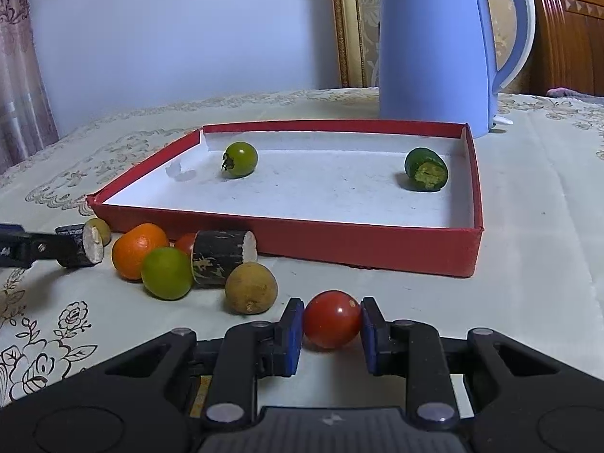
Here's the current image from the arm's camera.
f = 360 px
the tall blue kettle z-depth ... 352 mm.
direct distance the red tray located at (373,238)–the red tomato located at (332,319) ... 79 mm.
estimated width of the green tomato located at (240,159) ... 35 mm.
